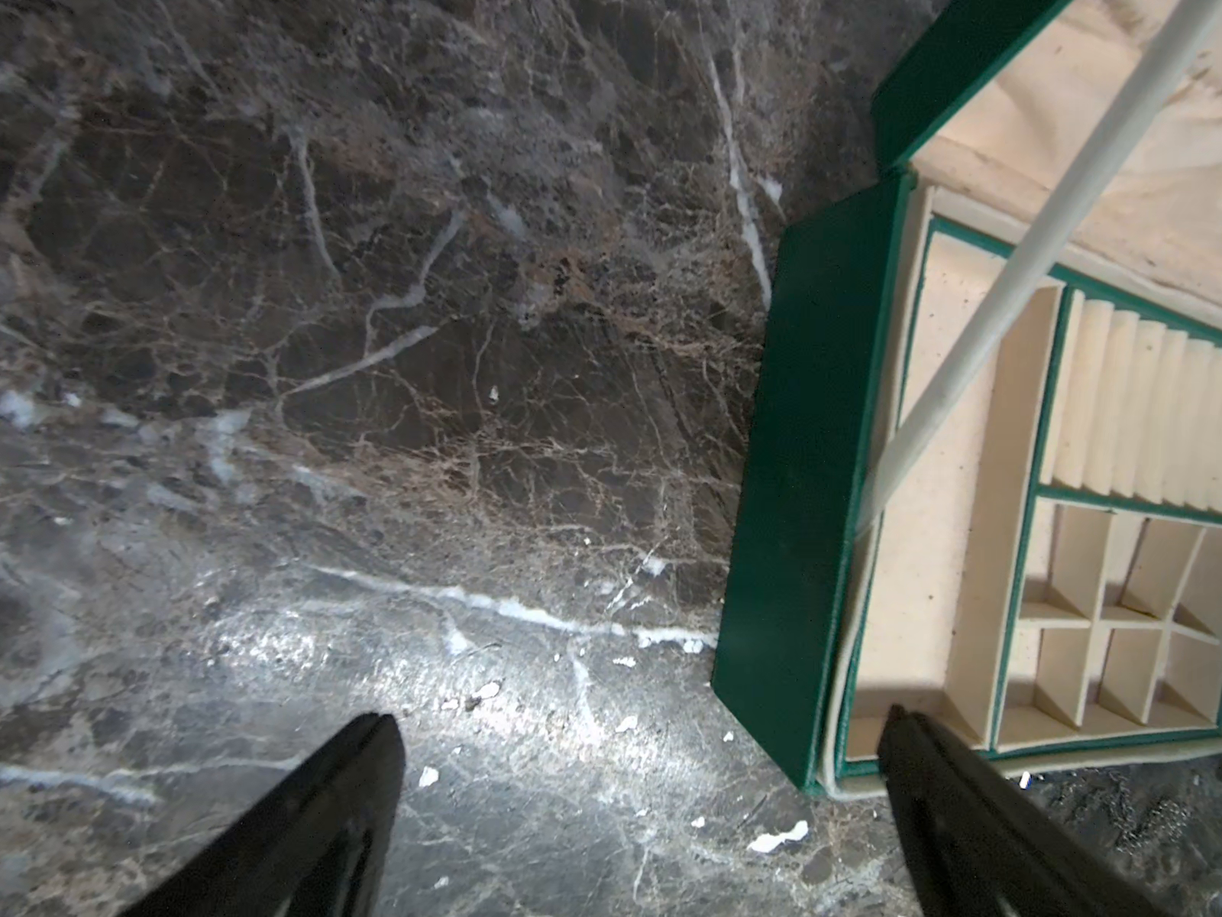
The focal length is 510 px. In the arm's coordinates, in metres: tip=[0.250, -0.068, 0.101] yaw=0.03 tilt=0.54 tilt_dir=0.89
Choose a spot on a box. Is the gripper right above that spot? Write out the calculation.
Box: pixel (786, 477)
Going straight down, the gripper lands at: (547, 583)
Error right in the image ≈ 0.077 m
Error up in the image ≈ 0.035 m
Image right, in the arm's axes = (cos(yaw), sin(yaw)) = (cos(0.03), sin(0.03)) = (1.000, 0.030)
Image up, in the arm's axes = (-sin(yaw), cos(yaw)) = (-0.030, 1.000)
Move = error right * image right + error up * image up = 0.077 * (1.000, 0.030) + 0.035 * (-0.030, 1.000) = (0.076, 0.037) m
Target = tip + move = (0.250, -0.068) + (0.076, 0.037) = (0.326, -0.031) m
Distance to move = sqrt(0.076^2 + 0.037^2) = 0.085 m
Lined up (within 0.02 m)? 0.085 >= 0.02, so no
